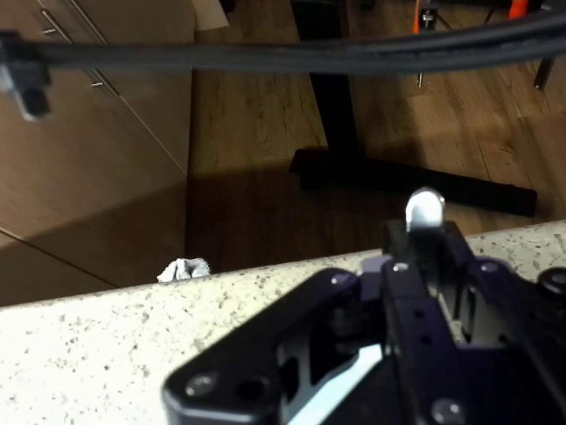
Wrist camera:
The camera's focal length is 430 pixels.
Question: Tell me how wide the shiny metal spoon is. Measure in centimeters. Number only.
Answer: 1.4

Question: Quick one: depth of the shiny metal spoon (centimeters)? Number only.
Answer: 15.7

